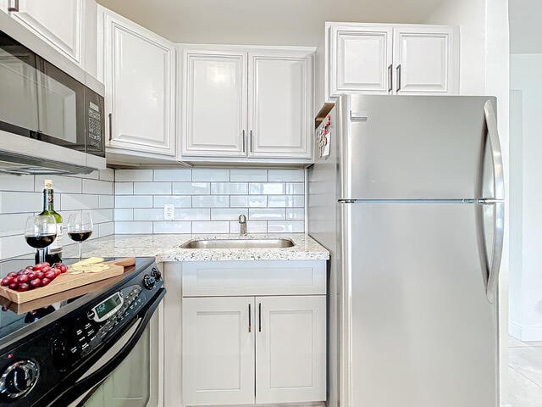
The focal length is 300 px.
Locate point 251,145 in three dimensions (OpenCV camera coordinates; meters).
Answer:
(-0.13, -0.37, 1.95)

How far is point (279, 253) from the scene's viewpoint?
1513 mm

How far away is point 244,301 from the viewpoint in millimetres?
1544

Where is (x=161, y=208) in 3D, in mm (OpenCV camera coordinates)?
(-815, 35, 2244)

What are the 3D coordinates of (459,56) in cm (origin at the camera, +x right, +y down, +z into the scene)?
(103, -80, 165)

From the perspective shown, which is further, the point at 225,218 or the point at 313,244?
the point at 225,218

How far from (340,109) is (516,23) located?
177 cm

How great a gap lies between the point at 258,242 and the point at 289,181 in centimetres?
53

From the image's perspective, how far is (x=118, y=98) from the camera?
5.20 ft

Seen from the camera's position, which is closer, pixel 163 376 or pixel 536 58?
pixel 163 376

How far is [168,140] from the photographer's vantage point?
1.83 metres

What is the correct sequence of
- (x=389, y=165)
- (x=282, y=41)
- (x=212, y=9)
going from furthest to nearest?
(x=282, y=41) > (x=212, y=9) > (x=389, y=165)

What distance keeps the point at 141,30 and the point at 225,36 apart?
57 cm

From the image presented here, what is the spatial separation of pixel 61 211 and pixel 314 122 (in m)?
1.55

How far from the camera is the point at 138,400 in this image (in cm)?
112

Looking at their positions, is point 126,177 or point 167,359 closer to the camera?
point 167,359

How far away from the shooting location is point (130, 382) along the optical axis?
3.43ft

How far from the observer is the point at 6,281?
2.84 feet

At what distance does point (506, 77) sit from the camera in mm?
1505

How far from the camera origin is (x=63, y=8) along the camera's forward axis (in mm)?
1211

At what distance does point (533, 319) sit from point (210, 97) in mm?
3173

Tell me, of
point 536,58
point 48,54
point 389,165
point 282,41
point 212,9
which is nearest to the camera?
point 48,54

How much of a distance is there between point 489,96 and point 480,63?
25 cm
